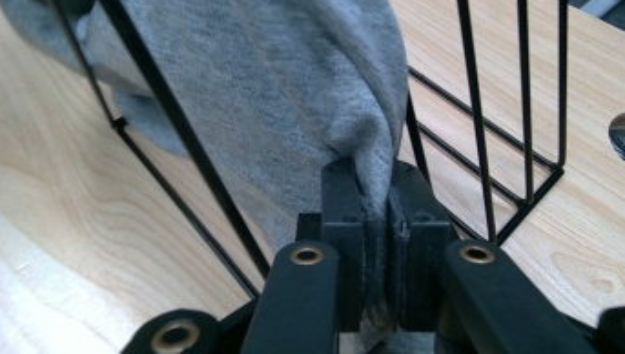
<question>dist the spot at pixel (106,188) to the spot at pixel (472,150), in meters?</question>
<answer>0.197 m</answer>
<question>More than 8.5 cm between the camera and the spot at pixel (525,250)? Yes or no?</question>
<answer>yes</answer>
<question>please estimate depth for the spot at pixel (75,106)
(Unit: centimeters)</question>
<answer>24.0 cm</answer>
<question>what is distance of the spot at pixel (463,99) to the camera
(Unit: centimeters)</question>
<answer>23.6 cm</answer>
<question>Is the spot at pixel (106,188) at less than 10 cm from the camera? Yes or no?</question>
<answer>no</answer>
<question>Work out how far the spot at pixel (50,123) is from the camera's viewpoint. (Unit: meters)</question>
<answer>0.234 m</answer>
